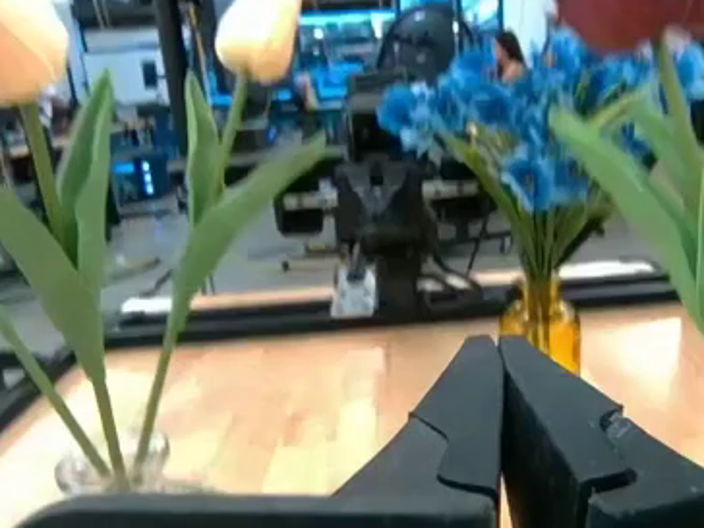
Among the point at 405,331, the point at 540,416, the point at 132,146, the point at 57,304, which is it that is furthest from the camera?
the point at 132,146

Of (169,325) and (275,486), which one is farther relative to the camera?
(275,486)

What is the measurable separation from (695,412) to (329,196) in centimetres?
36.1

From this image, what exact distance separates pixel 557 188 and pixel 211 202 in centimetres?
19.8

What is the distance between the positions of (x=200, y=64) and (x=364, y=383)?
937mm

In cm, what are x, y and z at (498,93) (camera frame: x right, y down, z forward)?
(9.0, -10.4, 37.5)

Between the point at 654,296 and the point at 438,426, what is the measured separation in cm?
74.2

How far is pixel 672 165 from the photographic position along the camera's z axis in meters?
0.177

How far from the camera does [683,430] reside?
1.516 feet

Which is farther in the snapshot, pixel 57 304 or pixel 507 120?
pixel 507 120

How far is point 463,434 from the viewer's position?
0.069 m

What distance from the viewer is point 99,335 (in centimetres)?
24.0

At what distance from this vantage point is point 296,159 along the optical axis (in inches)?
11.10

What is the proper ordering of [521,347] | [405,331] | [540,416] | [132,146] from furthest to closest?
[132,146]
[405,331]
[521,347]
[540,416]

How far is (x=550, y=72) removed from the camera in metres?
0.361

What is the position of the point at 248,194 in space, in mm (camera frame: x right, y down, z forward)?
(-43, -30, 277)

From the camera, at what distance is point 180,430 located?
22.37 inches

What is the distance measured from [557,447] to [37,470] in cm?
55.6

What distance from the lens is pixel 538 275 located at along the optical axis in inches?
17.83

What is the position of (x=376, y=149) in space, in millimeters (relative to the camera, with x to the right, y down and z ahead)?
(23, -102, 565)

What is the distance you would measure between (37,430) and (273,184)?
1.447 ft

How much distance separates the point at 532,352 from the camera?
9.4cm

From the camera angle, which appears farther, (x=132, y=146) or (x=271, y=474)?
(x=132, y=146)
